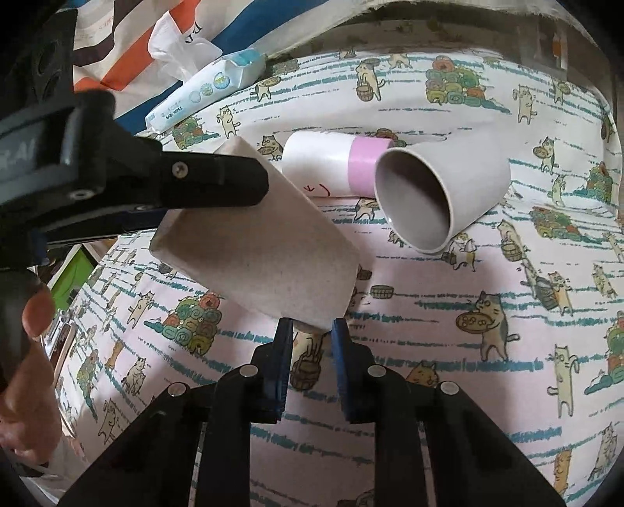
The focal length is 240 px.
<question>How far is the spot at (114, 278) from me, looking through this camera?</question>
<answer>31 cm.</answer>
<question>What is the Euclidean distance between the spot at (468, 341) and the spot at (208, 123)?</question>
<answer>40 cm.</answer>
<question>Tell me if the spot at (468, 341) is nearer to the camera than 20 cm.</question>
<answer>Yes.</answer>
